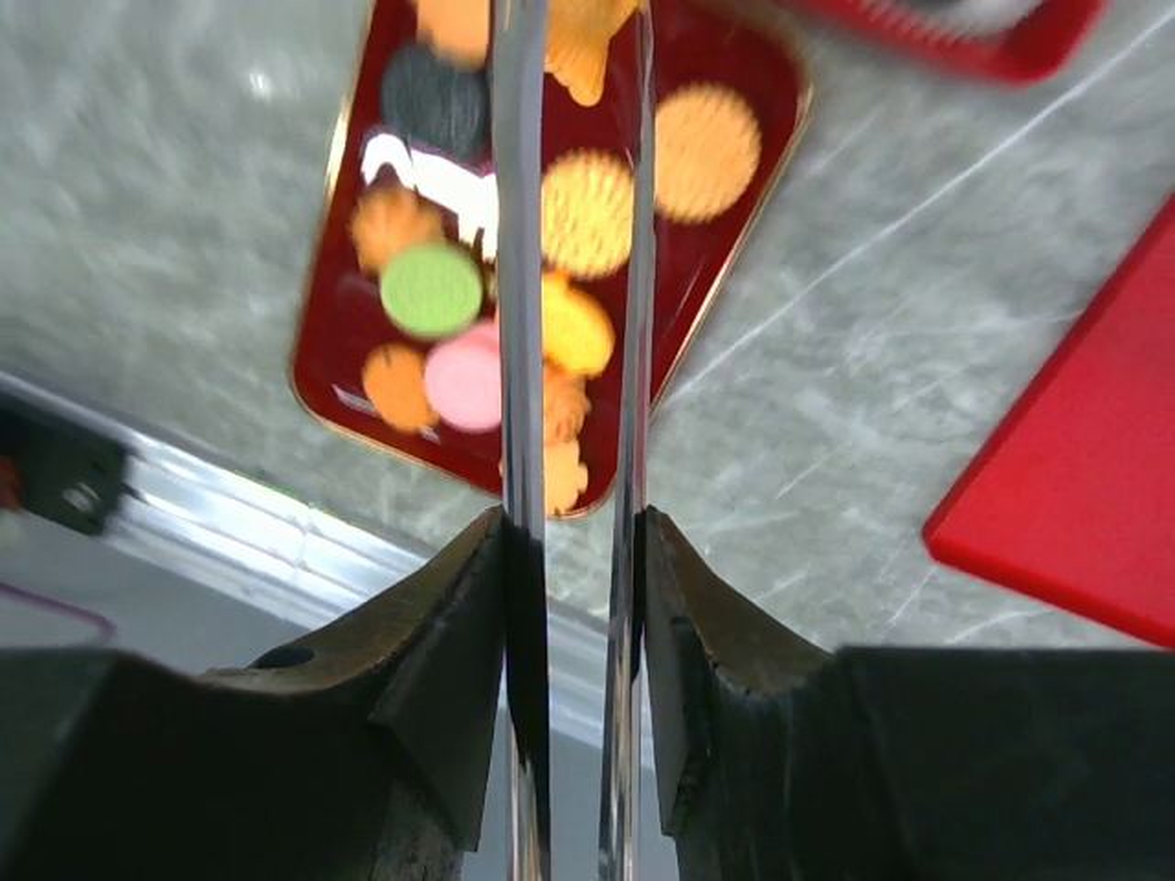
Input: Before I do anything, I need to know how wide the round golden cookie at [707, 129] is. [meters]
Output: Around 0.041 meters
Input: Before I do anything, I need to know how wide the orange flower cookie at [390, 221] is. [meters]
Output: Around 0.036 meters
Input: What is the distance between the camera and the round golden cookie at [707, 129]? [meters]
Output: Around 0.279 meters
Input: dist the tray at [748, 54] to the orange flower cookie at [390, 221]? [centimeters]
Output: Around 16.2 centimeters
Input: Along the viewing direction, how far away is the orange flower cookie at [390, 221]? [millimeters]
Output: Around 313 millimeters
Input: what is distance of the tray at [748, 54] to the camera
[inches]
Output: Around 10.8 inches
